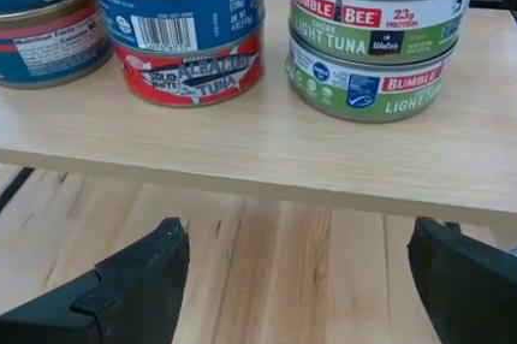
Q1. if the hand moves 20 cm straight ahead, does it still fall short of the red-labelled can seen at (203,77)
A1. No

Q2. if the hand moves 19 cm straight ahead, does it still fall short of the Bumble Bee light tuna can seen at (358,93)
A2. No

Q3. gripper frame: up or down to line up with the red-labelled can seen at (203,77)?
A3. Up

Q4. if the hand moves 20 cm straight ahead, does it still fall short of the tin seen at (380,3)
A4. No

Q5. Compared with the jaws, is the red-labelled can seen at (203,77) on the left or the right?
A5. Left

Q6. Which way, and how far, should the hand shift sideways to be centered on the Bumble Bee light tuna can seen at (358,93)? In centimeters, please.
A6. Right 3.9 cm

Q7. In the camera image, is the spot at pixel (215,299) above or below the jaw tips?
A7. Below

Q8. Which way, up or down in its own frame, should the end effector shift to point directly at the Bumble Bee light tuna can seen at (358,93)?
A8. Up

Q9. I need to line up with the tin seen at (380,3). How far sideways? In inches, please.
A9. Right 1.6 in

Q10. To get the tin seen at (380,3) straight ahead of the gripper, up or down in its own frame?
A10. Up

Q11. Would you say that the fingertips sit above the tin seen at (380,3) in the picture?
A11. No

